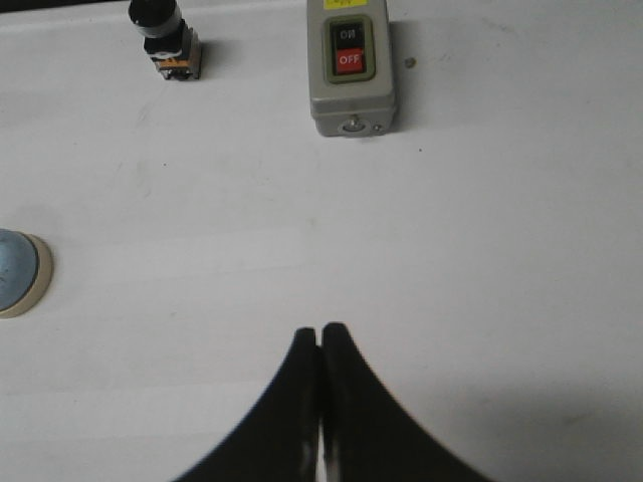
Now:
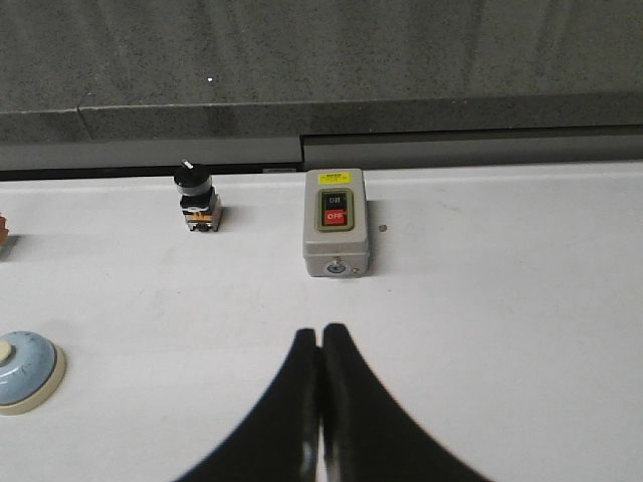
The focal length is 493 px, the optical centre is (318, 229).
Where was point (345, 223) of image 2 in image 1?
[363, 69]
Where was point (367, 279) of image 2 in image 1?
[392, 136]
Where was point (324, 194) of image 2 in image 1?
[332, 25]
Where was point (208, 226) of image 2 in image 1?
[186, 73]
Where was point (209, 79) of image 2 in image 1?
out of view
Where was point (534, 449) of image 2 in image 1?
[585, 335]
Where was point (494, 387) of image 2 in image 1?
[543, 265]
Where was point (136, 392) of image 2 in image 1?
[136, 287]
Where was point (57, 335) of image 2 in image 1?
[34, 225]
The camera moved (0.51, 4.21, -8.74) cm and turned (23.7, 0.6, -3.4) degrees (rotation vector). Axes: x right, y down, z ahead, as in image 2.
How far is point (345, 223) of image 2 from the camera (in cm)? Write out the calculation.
In image 1: (363, 69)
Lens distortion: small
Corrected for the turn = (363, 69) rotated by (-23.7, -0.6, 3.4) degrees = (359, 281)
Disparity in y = 281 - 223 = 58 px
Pixels from centre = 281 - 229 = 52 px
Depth = (focal length * move down - pixels from centre * move ahead) / disparity = (493 * 4.21 - 52 * (-8.74)) / 58 = (2075.53 - (-454.48)) / 58 = 2530.01 / 58 = 43.6 cm
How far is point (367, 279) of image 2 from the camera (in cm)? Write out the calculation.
In image 1: (392, 136)
Lens distortion: small
Corrected for the turn = (392, 136) rotated by (-23.7, -0.6, 3.4) degrees = (387, 347)
Disparity in y = 347 - 279 = 68 px
Pixels from centre = 347 - 229 = 118 px
Depth = (focal length * move down - pixels from centre * move ahead) / disparity = (493 * 4.21 - 118 * (-8.74)) / 68 = (2075.53 - (-1031.32)) / 68 = 3106.85 / 68 = 45.7 cm
